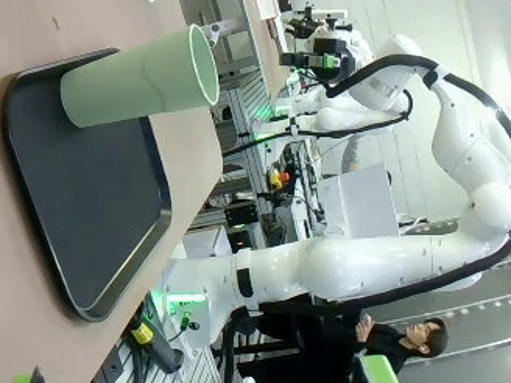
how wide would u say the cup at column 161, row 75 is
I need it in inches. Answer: Around 2.8 in.
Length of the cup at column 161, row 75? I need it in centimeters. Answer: Around 17.1 cm.
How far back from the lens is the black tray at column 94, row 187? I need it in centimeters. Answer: Around 63.3 cm.
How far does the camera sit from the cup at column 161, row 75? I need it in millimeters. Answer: Around 553 mm.
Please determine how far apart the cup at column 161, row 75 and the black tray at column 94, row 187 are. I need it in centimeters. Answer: Around 16.0 cm.
